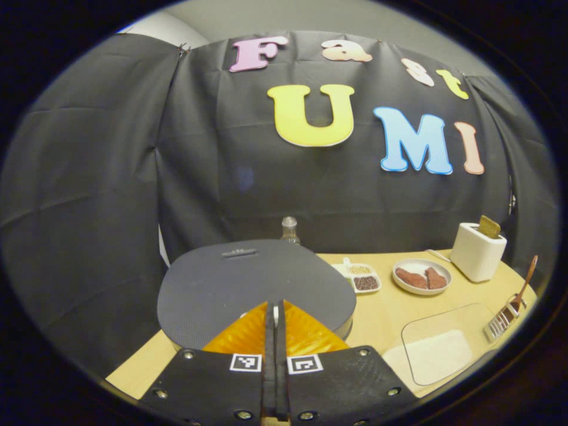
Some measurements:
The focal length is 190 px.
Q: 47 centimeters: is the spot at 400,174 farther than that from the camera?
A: Yes.
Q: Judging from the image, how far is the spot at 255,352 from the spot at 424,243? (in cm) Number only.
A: 89.3
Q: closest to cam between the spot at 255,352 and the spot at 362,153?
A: spot at 255,352
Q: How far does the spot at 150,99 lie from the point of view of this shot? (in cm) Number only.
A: 58.6
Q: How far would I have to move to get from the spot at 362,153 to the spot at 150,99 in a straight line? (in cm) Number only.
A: 102.8
